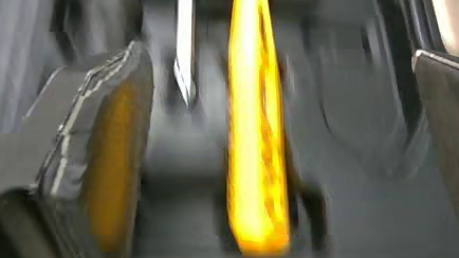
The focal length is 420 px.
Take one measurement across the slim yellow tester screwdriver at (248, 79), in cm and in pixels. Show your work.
Physical span ≈ 1.8 cm
Opposite edges: (228, 81), (279, 78)
Span in the image = √((279 - 228)² + (81 - 78)²) = 51 px
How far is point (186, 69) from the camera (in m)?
0.140
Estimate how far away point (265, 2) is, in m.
0.153
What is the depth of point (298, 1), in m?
0.164
